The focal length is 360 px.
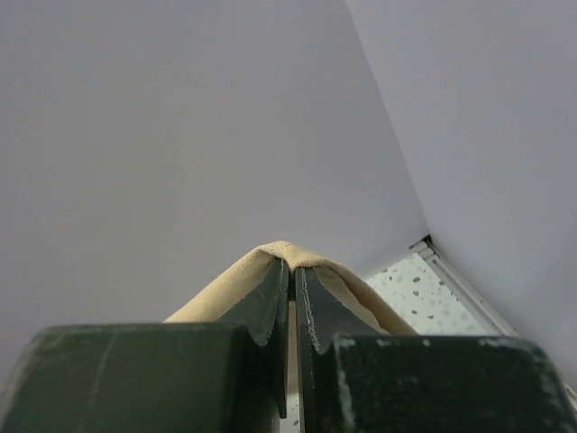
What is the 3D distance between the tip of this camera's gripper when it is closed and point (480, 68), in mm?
369

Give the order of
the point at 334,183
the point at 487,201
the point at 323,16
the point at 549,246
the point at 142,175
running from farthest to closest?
the point at 334,183, the point at 142,175, the point at 323,16, the point at 487,201, the point at 549,246

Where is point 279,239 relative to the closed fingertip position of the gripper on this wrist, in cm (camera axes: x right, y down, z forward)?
(-3.8, 2.3, 68.8)

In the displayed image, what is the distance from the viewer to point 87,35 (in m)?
0.551

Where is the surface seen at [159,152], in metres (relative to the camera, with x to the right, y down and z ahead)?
(-0.259, -0.131, 0.670)

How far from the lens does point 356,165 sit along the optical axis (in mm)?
785

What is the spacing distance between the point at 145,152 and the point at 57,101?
15.7cm

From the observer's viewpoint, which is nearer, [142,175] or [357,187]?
[142,175]

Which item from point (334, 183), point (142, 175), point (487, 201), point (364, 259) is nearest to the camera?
point (487, 201)

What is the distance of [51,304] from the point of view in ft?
2.555

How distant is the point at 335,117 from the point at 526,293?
0.467m

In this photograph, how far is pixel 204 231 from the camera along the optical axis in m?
0.778

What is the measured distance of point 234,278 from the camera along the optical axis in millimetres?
144

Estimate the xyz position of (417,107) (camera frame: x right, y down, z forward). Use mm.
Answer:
(206, -193, 596)

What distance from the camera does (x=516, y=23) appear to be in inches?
12.32

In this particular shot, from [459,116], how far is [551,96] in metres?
0.167

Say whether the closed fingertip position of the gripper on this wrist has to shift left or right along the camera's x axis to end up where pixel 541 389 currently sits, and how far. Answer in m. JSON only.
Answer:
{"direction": "right", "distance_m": 0.023}

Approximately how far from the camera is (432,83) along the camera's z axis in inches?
19.93

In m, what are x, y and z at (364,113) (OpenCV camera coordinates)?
(0.141, -0.223, 0.726)

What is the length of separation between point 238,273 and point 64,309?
0.838 m

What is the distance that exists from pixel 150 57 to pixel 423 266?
73.4 centimetres

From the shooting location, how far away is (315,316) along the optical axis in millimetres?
85

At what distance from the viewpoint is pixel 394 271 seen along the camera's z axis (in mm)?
900

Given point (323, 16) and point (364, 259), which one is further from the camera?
point (364, 259)

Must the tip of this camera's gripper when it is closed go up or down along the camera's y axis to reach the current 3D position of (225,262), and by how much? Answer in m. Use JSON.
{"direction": "down", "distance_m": 0.076}

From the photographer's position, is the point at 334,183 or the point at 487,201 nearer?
the point at 487,201

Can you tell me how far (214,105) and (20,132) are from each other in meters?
0.329
